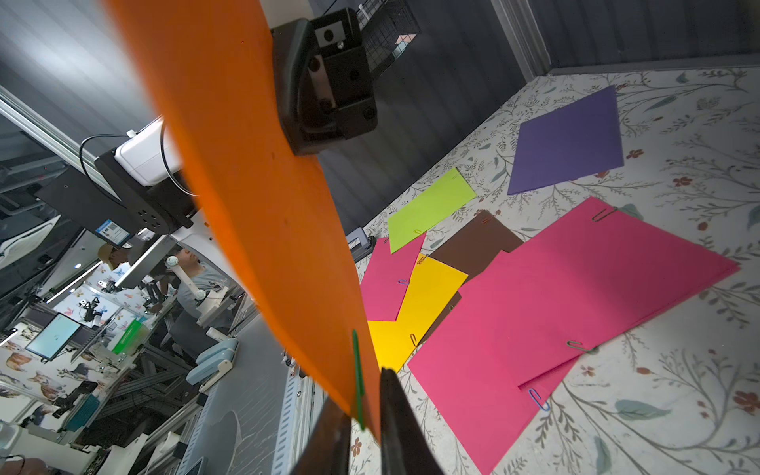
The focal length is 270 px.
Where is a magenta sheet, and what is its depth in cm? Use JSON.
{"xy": [592, 278], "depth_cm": 29.0}
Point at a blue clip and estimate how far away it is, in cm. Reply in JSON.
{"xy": [531, 391], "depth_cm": 26.4}
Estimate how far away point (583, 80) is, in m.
0.52
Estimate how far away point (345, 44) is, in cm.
16.6
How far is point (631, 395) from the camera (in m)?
0.22
